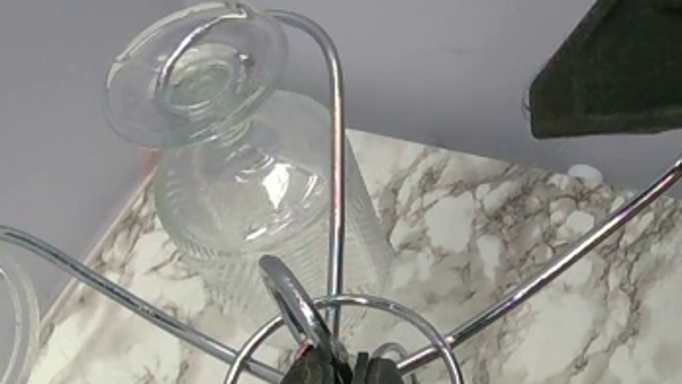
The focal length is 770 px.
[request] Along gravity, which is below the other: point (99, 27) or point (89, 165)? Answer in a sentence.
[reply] Of point (99, 27) and point (89, 165), point (89, 165) is lower.
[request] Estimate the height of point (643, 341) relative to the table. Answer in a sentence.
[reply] Relative to the table, the height of point (643, 341) is 0 millimeters.
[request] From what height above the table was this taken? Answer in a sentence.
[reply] The camera is 483 millimeters above the table.
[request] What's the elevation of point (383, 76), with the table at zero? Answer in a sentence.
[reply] Measured up from the table, point (383, 76) is at 31 millimeters.
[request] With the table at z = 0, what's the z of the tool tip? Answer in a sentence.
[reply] The tool tip's height over the table is 351 millimeters.
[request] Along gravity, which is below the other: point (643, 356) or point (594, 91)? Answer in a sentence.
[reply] Of point (643, 356) and point (594, 91), point (643, 356) is lower.
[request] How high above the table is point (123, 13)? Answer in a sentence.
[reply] Measured up from the table, point (123, 13) is at 119 millimeters.
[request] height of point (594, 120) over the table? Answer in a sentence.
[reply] Relative to the table, the height of point (594, 120) is 360 millimeters.
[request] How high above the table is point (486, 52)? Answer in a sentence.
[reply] Point (486, 52) is 77 millimeters above the table.
